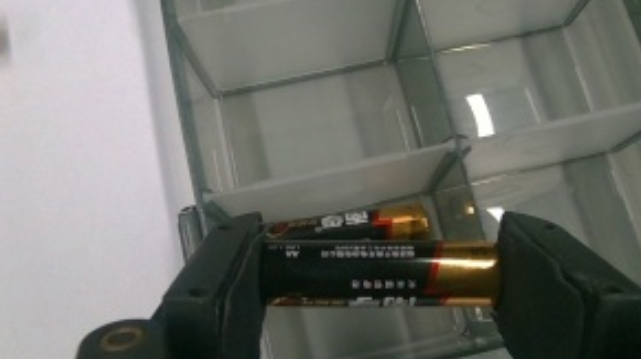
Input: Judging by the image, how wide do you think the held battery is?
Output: approximately 1.1 cm
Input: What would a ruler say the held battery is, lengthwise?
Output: approximately 4.3 cm
